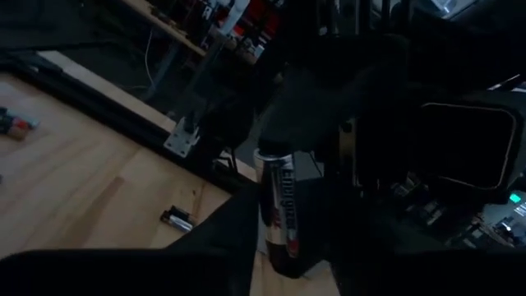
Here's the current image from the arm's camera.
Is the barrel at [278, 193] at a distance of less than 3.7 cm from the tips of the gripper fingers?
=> yes
